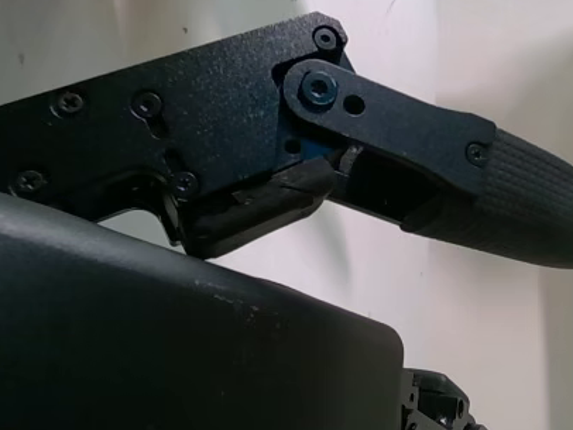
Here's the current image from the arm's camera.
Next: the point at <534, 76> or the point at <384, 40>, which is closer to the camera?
point at <384, 40>
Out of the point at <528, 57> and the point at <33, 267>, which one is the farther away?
point at <528, 57>
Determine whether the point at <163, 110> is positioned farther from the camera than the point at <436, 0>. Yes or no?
no
